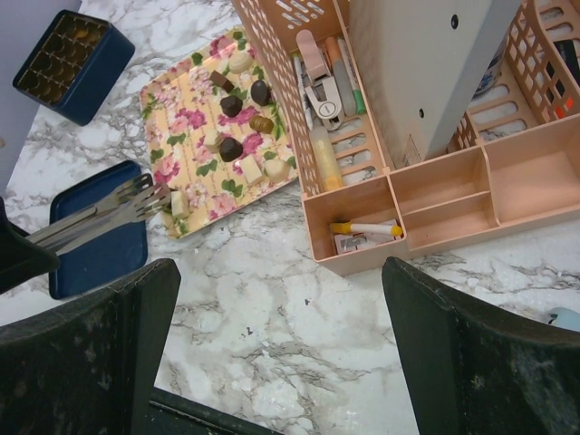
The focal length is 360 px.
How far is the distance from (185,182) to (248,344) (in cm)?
24.7

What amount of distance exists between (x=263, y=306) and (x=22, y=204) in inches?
21.10

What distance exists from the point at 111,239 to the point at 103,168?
0.14 metres

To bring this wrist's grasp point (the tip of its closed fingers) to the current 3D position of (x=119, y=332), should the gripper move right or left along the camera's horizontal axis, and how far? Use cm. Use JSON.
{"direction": "left", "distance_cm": 4.3}

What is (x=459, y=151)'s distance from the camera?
11.75 inches

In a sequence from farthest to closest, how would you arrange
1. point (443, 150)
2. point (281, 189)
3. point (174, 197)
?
1. point (174, 197)
2. point (281, 189)
3. point (443, 150)

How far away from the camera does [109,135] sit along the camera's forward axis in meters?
0.61

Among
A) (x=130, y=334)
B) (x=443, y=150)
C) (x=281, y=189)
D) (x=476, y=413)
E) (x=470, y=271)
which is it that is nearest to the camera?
(x=476, y=413)

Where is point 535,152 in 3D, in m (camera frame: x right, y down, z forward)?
(0.223, -0.062, 0.323)

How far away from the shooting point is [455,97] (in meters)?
0.24

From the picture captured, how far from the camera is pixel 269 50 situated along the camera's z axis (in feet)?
1.28

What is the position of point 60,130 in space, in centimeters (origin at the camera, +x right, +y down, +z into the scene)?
(-44.6, -17.1, 67.2)

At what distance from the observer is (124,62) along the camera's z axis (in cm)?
65.1

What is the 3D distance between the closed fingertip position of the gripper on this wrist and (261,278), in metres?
0.29

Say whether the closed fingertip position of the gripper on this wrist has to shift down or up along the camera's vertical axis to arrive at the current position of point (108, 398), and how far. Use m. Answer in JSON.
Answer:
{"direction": "down", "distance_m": 0.028}

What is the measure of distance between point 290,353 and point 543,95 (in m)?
0.37

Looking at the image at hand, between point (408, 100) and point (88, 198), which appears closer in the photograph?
point (408, 100)

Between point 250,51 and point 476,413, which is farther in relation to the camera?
point 250,51

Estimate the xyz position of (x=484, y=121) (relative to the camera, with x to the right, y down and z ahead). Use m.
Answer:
(0.211, -0.108, 0.387)

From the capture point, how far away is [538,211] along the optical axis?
1.072 feet

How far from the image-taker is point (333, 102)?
43.0 cm

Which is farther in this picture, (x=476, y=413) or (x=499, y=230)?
(x=499, y=230)

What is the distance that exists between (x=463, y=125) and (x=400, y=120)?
5.8cm

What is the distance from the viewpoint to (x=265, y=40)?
1.265 ft

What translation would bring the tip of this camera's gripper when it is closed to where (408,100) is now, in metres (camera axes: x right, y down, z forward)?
(0.109, -0.127, 0.167)

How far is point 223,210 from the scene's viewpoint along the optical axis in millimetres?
476

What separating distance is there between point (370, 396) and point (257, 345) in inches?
5.28
